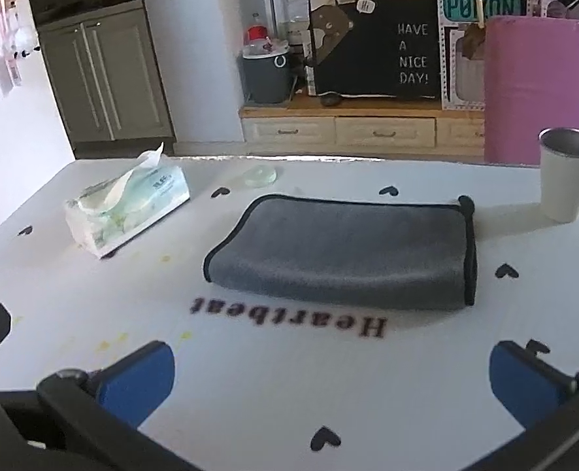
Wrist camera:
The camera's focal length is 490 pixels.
<question>Say the depth of the spot at <351, 452>. Report lengths in meters. Number only.</question>
<answer>0.36</answer>
<question>For the spot at <472, 457> and the spot at <340, 156>, whose distance to the camera is larger?</question>
<answer>spot at <340, 156></answer>
<question>depth from camera for the spot at <554, 441>
Report lengths in meters. Number only.</question>
<answer>0.06</answer>
<question>For this image, determine the depth of the spot at <344, 51>. Report lengths in meters. Number only.</question>
<answer>2.15</answer>
<question>Depth of the spot at <366, 76> from the viewer? Report lengths in meters. Number only.</question>
<answer>2.18</answer>
<question>Has the spot at <353, 156> got more than 5.2 m of space between it and the camera? Reply YES or NO.</question>
<answer>NO.</answer>
